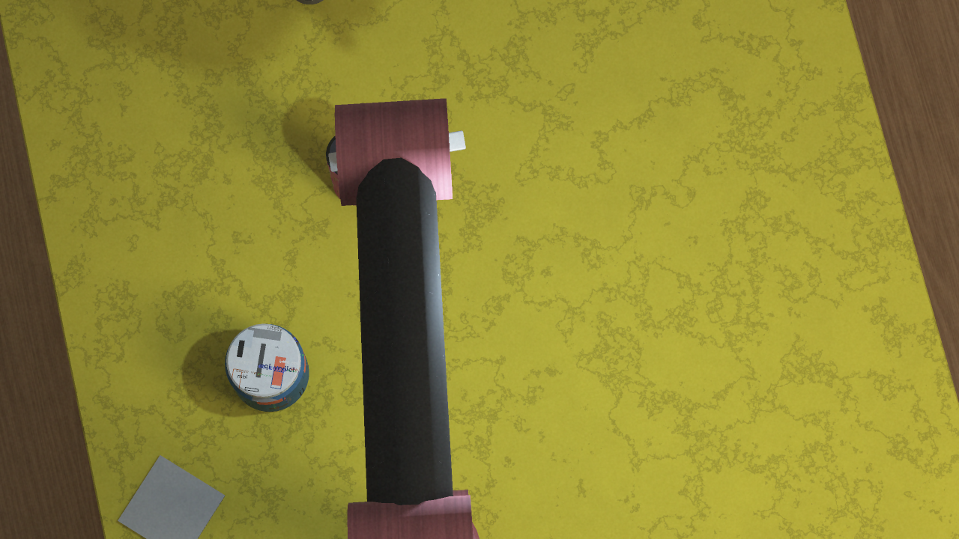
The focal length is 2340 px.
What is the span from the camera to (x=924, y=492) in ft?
8.397

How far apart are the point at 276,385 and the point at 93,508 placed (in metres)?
0.854

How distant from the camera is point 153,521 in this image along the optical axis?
8.362 ft

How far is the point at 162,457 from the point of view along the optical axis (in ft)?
8.410

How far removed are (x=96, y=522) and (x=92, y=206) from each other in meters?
0.757

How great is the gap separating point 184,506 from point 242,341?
0.661 feet

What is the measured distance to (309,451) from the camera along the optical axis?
101.12 inches

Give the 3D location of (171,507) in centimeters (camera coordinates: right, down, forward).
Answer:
(-33.7, 26.1, 255.2)

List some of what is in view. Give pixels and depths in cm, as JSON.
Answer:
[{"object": "jar", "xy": [267, 367], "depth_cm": 249.2}]

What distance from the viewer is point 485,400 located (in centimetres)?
258.1

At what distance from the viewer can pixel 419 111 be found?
2.036m

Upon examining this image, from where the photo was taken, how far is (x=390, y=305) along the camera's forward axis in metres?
1.950

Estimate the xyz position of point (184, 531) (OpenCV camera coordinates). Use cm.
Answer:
(-32.1, 28.5, 254.7)

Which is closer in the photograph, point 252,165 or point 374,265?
point 374,265

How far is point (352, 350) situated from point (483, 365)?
0.480ft

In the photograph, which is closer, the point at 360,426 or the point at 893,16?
the point at 360,426

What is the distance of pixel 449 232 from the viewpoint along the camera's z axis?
2620 mm

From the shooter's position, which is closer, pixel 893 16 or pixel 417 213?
pixel 417 213
